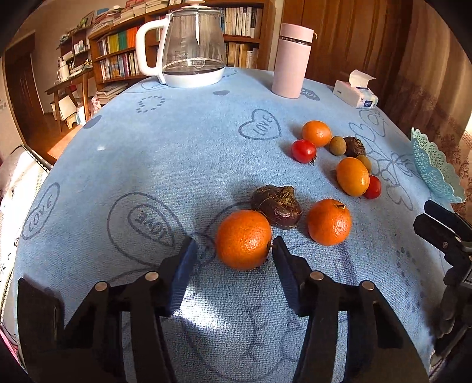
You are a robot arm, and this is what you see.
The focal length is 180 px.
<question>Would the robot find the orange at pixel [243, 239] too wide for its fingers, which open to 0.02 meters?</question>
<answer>yes</answer>
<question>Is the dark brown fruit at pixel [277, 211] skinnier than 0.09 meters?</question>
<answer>yes</answer>
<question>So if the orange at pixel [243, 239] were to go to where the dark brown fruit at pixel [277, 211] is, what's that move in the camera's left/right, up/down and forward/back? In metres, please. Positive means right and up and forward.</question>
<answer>[0.025, 0.014, 0.023]</answer>
